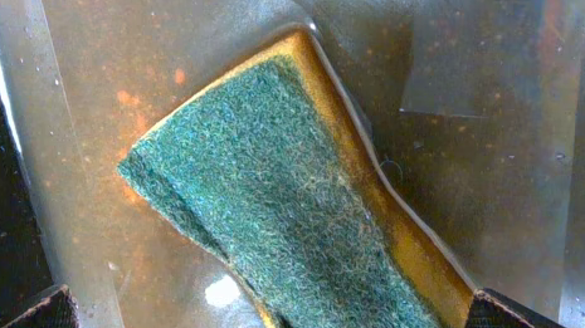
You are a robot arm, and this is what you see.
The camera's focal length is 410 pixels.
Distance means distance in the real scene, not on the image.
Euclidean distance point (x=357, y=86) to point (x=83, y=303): 0.12 m.
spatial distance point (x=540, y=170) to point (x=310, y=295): 0.07 m.
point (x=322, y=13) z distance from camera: 0.10 m.
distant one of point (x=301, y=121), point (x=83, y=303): Point (x=83, y=303).
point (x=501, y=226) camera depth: 0.11 m.
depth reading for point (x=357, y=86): 0.11 m.
